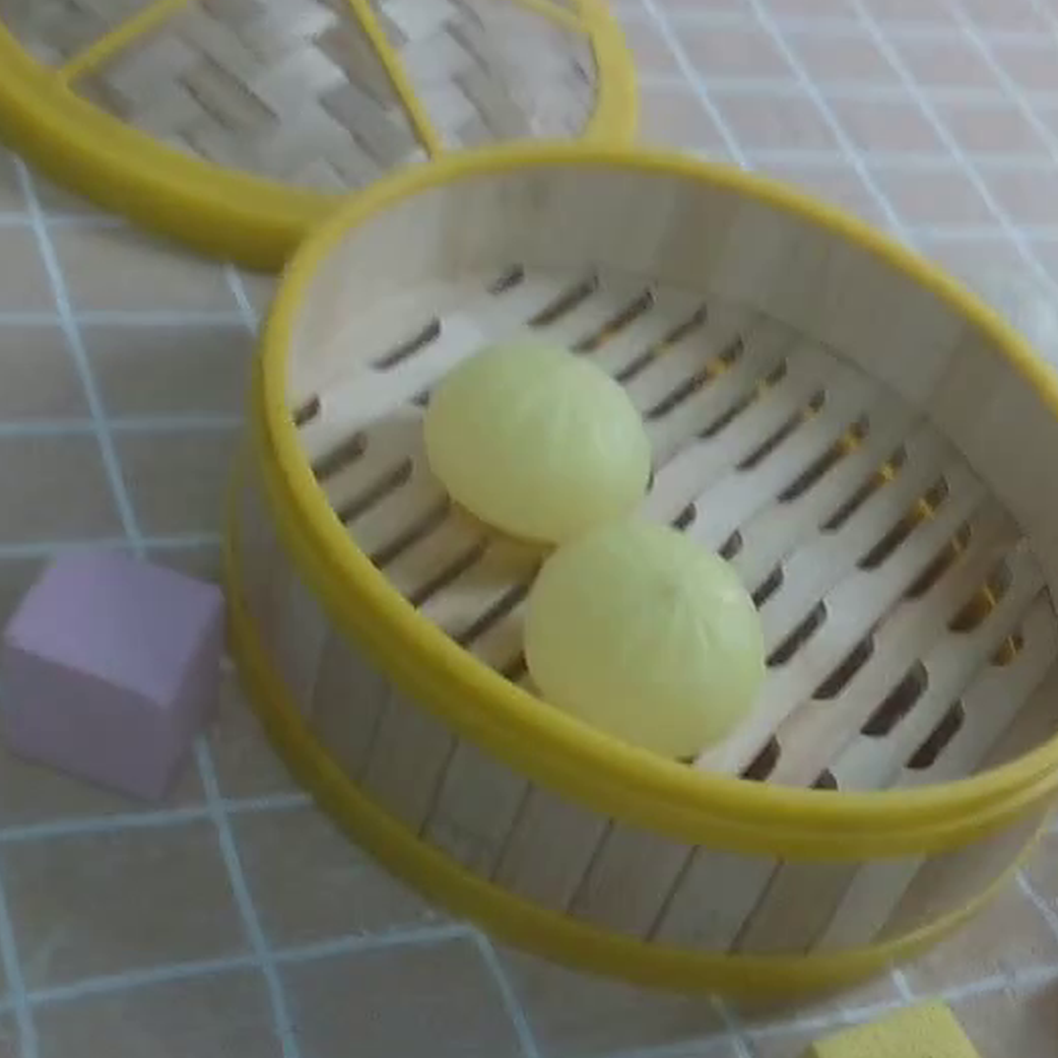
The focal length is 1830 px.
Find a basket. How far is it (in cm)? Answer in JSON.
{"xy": [884, 459], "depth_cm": 50.5}
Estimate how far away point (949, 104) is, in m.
0.690
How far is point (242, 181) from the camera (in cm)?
51.0
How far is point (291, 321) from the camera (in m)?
0.408
